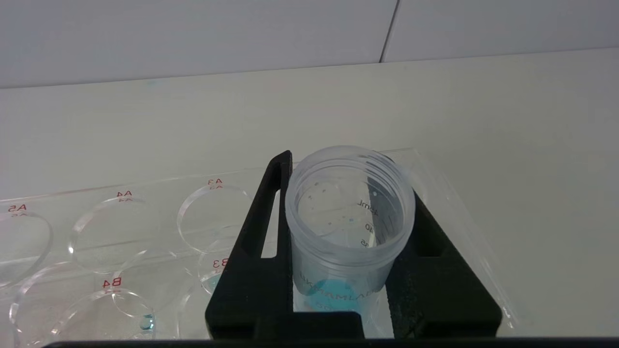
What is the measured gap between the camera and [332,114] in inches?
10.69

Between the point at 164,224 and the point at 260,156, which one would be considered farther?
the point at 260,156

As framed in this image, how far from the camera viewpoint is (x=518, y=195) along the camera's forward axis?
0.235m

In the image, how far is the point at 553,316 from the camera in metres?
0.182

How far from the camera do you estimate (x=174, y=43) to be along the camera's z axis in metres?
0.260

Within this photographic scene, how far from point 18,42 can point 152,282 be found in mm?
215

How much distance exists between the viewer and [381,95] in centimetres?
29.3

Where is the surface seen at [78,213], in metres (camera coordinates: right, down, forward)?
(-0.144, 0.026, 0.195)

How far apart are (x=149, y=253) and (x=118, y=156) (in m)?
0.084

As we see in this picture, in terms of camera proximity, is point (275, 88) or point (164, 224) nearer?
point (164, 224)

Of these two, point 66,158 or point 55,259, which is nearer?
point 55,259

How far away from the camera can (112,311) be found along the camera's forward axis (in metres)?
0.164

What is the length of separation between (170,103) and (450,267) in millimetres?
254

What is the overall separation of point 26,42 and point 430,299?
0.318m

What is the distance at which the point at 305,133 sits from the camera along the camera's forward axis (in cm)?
25.5

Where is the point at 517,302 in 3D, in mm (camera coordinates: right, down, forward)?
(127, 78, 185)

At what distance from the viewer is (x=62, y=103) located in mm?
251

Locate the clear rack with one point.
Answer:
(121, 227)
